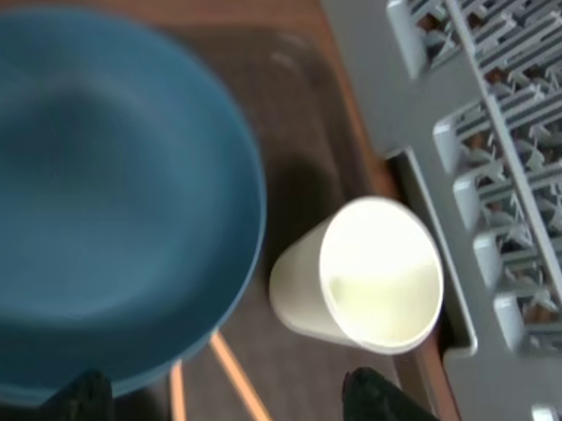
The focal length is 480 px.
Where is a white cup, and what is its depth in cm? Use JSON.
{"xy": [355, 277], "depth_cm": 28.3}
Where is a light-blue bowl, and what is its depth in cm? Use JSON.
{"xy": [48, 195], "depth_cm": 27.2}
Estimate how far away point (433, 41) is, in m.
0.309
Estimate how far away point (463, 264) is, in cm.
31.4
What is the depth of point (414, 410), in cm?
7.5
